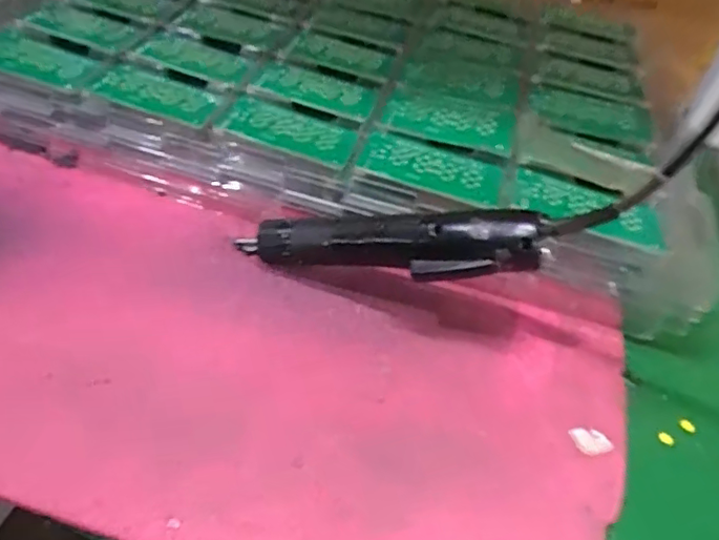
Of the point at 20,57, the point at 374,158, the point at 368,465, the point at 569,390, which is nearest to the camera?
the point at 368,465

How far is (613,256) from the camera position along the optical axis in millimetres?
429

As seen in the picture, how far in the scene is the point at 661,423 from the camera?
1.344ft

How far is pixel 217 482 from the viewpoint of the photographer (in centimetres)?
34.4

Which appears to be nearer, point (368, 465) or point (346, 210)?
point (368, 465)

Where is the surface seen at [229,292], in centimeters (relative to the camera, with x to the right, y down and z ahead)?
(-9.5, 1.6, 43.1)

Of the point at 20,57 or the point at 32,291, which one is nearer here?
the point at 32,291

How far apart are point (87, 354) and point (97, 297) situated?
0.053m

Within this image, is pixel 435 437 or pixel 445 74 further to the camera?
pixel 445 74

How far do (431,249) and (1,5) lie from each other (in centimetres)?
56.7

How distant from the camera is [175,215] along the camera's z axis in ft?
1.549

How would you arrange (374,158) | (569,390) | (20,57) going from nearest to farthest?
1. (569,390)
2. (374,158)
3. (20,57)

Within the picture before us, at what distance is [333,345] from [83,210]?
236mm

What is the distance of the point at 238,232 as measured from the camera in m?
0.463

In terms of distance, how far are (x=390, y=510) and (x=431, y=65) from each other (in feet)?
1.293

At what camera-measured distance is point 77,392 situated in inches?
14.37

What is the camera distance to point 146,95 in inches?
18.85

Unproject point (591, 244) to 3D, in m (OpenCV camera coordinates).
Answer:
(0.160, -0.018, 0.426)

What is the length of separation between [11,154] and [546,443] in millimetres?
474

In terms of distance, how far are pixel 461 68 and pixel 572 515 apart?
0.393 metres

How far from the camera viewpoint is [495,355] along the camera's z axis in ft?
1.369

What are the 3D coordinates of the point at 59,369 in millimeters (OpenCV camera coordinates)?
(-192, 63, 374)

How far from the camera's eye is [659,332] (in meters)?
0.443
